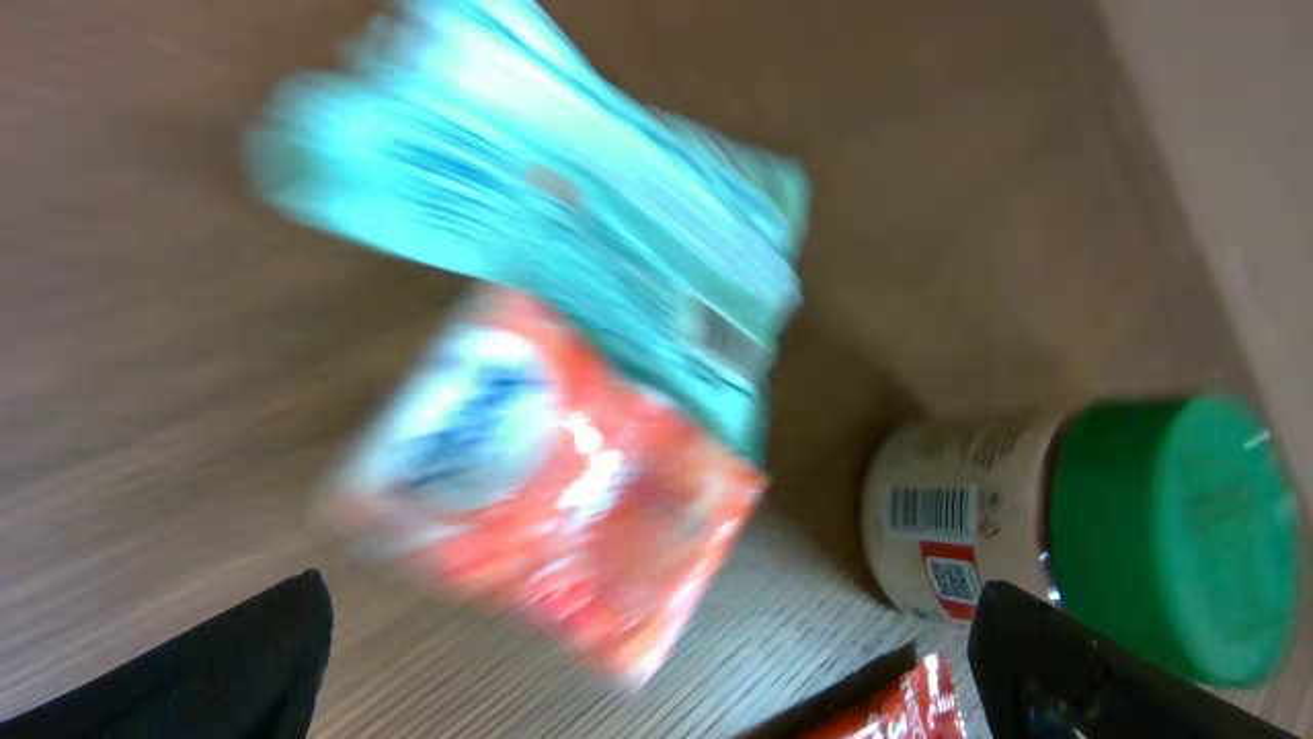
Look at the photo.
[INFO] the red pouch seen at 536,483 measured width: 5 cm.
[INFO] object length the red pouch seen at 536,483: 8 cm.
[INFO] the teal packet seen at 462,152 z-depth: 14 cm.
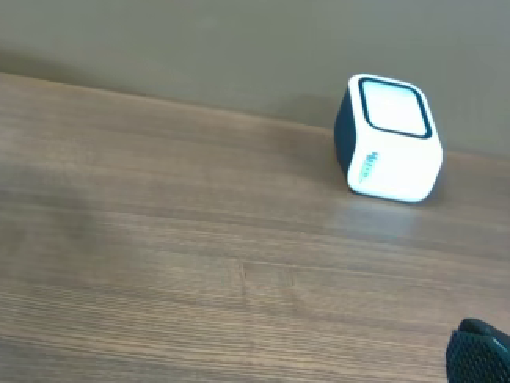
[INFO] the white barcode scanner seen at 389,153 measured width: 11 cm.
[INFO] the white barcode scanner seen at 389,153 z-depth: 49 cm.
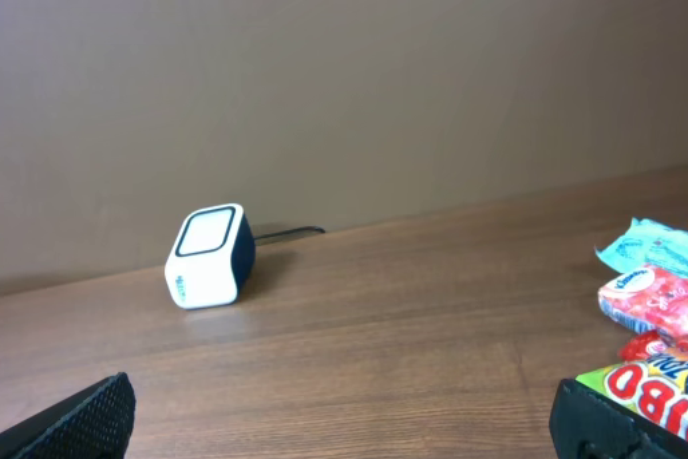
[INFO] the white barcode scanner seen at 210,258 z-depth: 51 cm.
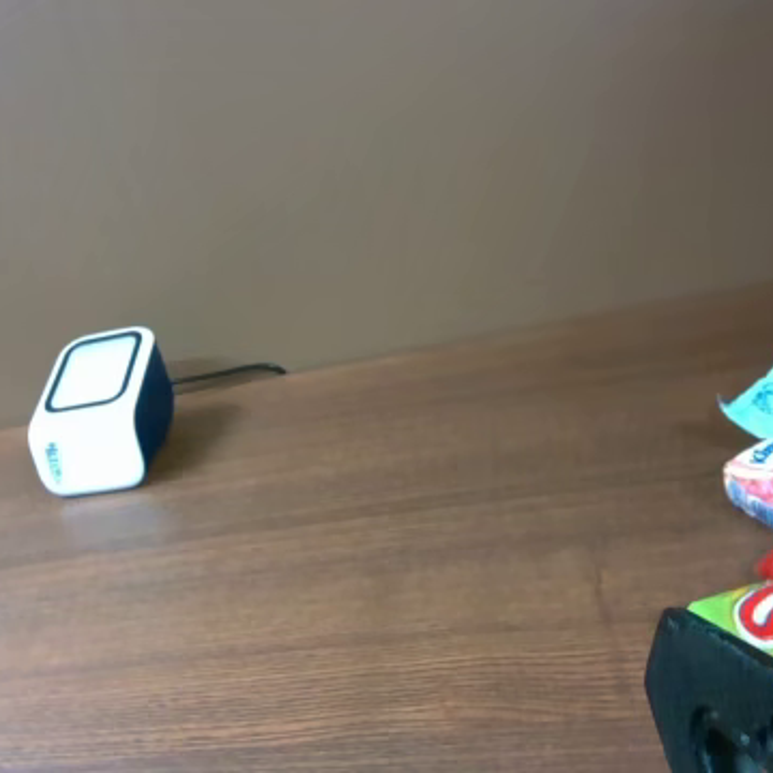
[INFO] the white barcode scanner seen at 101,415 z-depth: 51 cm.
